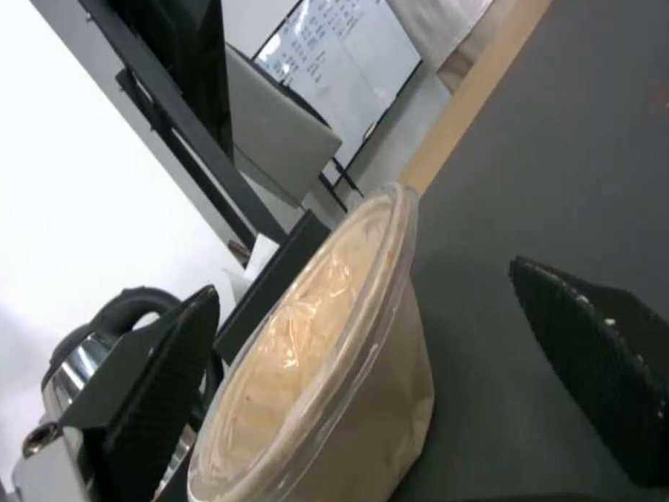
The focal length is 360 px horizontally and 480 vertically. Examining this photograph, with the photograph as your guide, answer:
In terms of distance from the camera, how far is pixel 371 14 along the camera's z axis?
9.470ft

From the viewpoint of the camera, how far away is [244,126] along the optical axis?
1771mm

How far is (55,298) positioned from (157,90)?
16.10 inches

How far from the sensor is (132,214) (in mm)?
599

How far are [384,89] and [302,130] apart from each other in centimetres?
141.3

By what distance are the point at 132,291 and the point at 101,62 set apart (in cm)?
272.6

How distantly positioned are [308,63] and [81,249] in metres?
2.463

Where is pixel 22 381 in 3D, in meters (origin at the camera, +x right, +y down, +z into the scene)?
(-0.496, 0.156, 0.557)

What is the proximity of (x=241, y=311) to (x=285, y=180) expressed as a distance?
153.4 centimetres

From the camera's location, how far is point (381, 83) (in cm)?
289.9

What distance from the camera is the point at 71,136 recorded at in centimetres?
57.9

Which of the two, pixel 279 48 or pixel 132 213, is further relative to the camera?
pixel 279 48

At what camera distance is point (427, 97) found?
3.057 meters

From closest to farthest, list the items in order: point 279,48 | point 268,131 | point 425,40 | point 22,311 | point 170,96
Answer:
point 22,311 → point 170,96 → point 425,40 → point 268,131 → point 279,48

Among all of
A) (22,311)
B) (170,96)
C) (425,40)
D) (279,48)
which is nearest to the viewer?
(22,311)

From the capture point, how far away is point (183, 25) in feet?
2.492

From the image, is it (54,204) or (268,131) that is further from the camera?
(268,131)

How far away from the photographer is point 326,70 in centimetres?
280.2

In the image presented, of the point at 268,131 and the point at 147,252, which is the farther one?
the point at 268,131

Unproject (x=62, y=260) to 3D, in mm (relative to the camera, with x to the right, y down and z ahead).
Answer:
(-445, 12, 573)

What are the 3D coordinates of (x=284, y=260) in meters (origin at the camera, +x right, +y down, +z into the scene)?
(-0.076, 0.010, 0.548)

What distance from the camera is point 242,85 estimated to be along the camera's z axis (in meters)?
1.611

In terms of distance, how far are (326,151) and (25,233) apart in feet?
4.635
